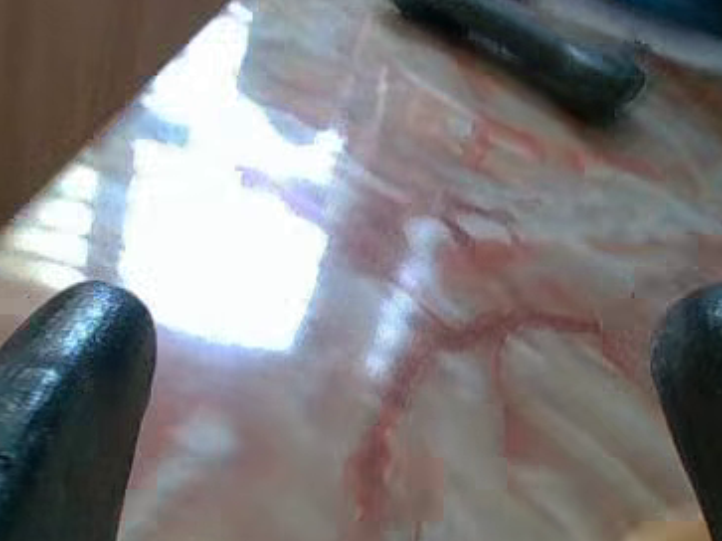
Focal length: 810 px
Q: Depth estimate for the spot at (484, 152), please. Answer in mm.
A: 443 millimeters
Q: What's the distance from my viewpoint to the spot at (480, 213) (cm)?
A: 38.1 centimeters
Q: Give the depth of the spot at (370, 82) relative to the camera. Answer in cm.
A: 47.7 centimeters
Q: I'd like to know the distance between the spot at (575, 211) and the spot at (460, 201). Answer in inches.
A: 2.8 inches
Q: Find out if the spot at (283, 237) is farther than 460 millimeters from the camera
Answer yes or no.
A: no
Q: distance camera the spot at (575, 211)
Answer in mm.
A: 416 millimeters
